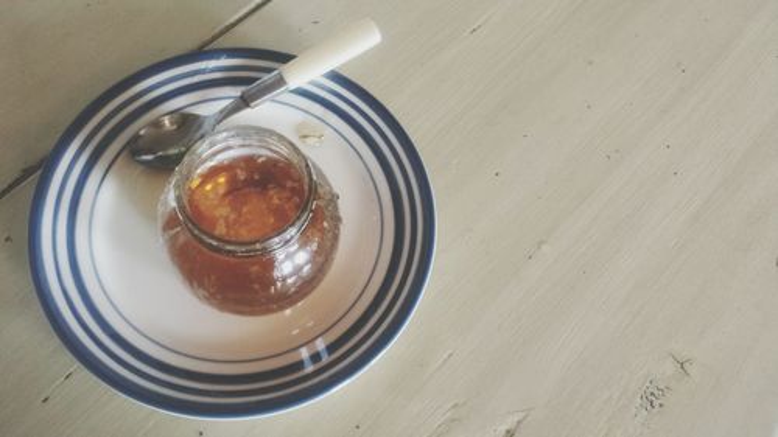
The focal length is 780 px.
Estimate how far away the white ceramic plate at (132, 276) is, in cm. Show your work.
Edges: (27, 231), (434, 231)
Actual size ≈ 26.1 cm
Size in pixels = 434 - 27 = 407 px
Distance = focal length × actual size / size in pixels = 780 × 26.1 / 407 = 50.0 cm
